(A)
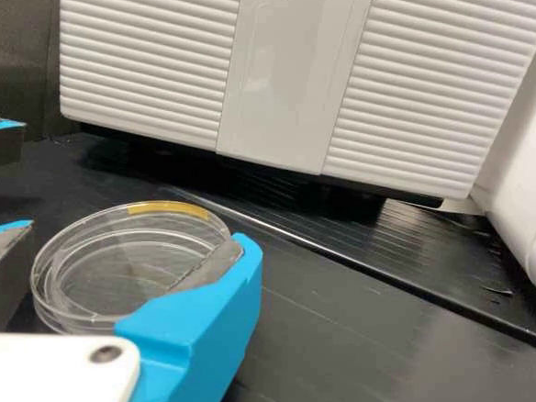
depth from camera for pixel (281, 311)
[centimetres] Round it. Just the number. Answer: 18
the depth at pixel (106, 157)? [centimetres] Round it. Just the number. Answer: 27
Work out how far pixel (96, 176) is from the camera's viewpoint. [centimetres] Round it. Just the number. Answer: 25
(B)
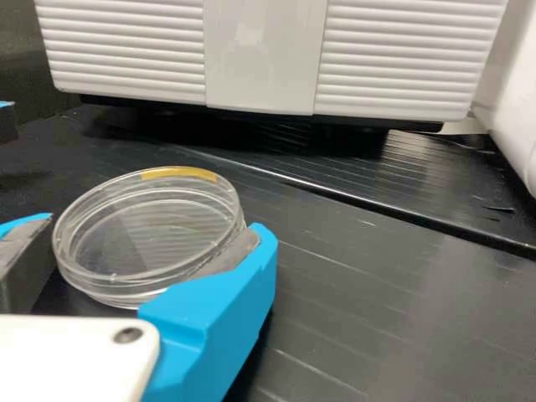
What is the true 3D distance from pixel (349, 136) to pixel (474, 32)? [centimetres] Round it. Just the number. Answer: 13
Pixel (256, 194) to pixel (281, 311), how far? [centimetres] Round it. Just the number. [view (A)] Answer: 11
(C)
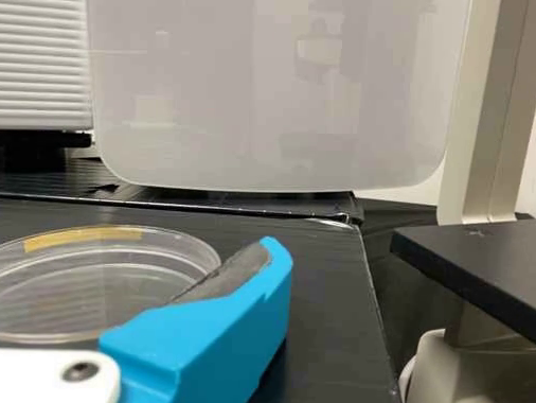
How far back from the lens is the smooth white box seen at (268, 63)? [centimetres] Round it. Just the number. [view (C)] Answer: 29
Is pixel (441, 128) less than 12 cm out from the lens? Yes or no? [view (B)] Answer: No.
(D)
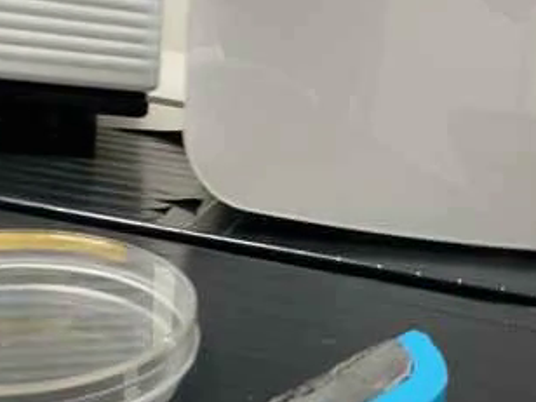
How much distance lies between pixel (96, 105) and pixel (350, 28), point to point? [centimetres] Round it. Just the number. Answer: 18
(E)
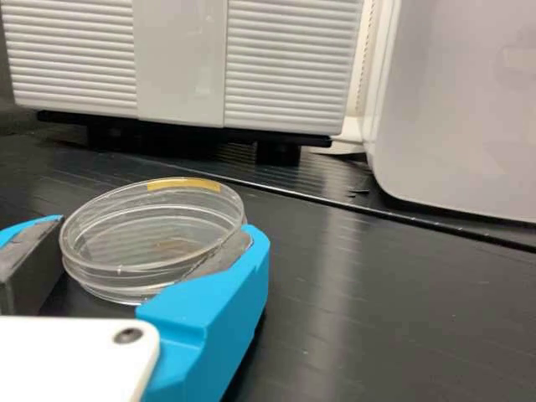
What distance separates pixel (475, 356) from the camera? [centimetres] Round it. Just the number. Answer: 12
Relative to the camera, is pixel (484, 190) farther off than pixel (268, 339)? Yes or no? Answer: Yes.
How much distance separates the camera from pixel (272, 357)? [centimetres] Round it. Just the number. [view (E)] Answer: 11
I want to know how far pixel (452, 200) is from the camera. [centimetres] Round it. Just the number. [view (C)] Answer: 31
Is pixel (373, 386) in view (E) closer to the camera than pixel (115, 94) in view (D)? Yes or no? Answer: Yes.
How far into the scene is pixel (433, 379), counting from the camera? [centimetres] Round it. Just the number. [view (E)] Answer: 11
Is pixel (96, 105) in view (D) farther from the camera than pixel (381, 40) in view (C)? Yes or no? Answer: Yes.
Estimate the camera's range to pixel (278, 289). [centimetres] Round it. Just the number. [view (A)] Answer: 19
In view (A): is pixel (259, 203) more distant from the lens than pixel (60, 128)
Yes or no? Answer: No.
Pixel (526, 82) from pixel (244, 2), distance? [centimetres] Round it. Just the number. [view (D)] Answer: 11
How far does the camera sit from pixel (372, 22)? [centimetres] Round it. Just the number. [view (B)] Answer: 25
